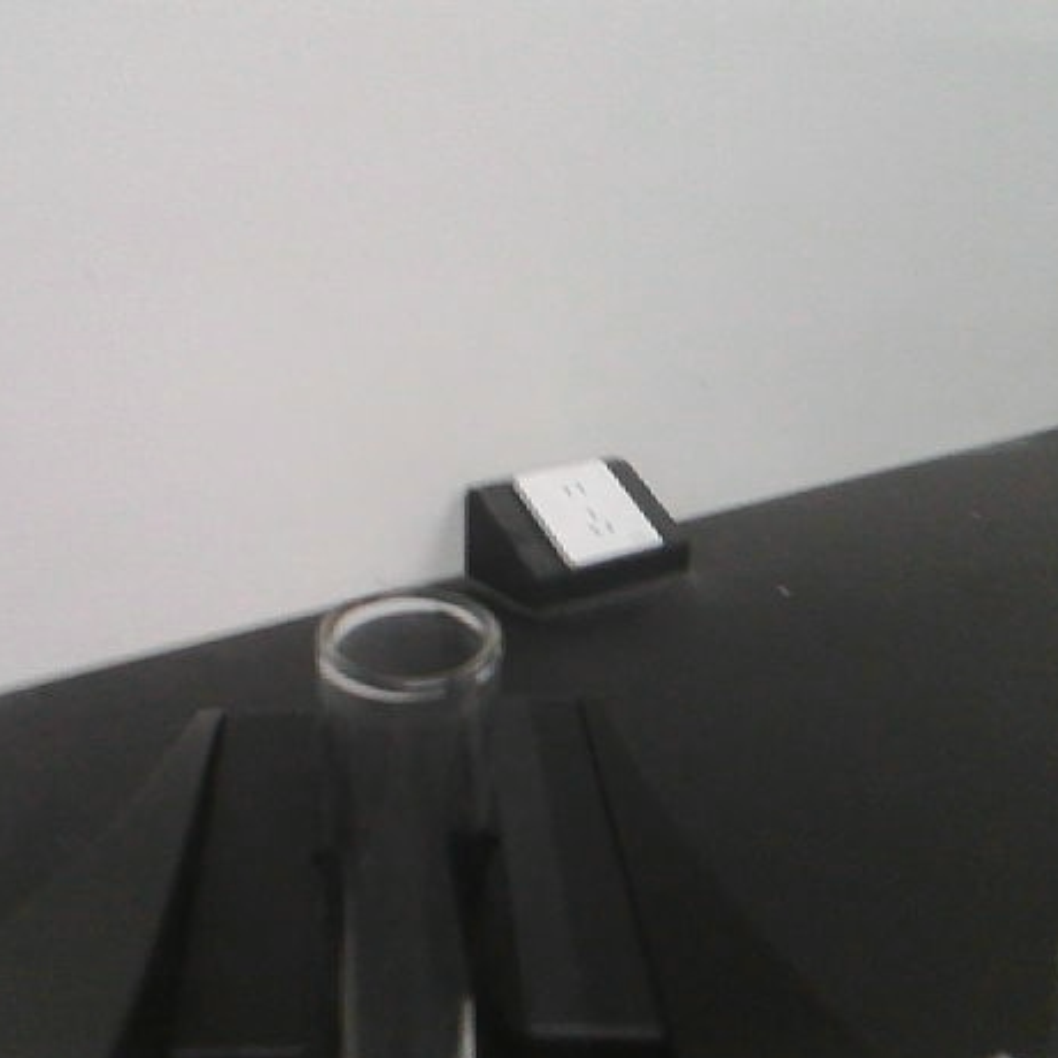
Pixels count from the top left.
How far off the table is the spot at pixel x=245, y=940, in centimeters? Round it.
27 centimeters.
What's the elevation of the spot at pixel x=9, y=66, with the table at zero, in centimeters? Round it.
36 centimeters.
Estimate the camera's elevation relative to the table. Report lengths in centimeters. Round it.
33 centimeters.
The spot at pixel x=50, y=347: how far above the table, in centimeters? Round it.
20 centimeters.
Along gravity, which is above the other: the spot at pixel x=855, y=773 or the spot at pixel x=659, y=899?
The spot at pixel x=659, y=899.
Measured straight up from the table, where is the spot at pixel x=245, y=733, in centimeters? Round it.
27 centimeters.
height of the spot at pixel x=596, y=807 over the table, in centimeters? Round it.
27 centimeters.
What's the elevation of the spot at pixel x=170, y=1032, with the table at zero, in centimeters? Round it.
27 centimeters.
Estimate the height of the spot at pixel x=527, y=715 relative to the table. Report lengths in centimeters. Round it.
27 centimeters.
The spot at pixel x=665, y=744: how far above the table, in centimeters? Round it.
0 centimeters.
